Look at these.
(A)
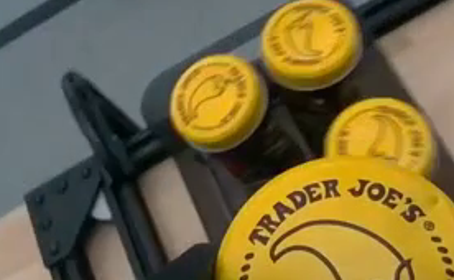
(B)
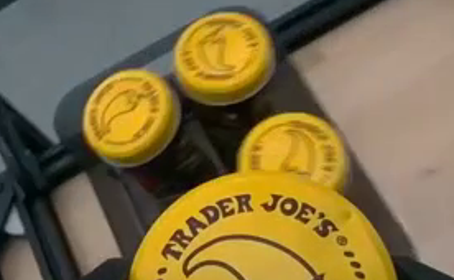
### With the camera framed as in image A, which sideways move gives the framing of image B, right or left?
right

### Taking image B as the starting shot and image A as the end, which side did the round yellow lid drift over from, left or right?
left

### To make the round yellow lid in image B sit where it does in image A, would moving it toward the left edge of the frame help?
no

